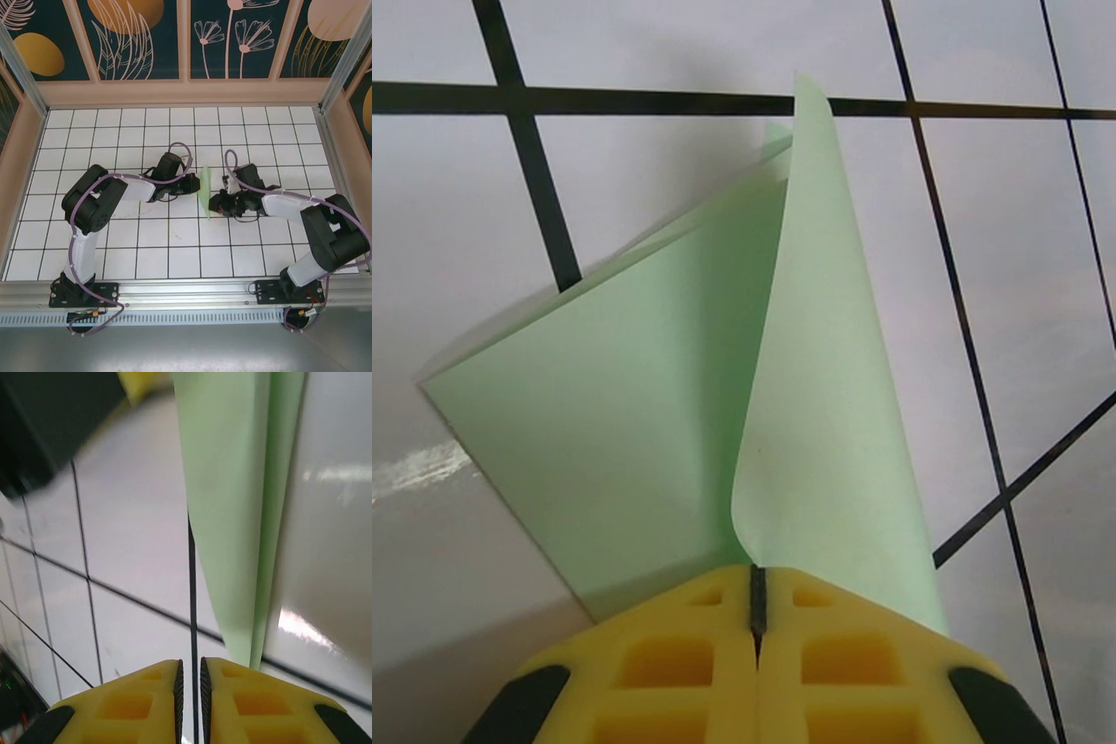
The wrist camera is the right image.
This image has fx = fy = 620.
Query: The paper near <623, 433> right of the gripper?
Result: nope
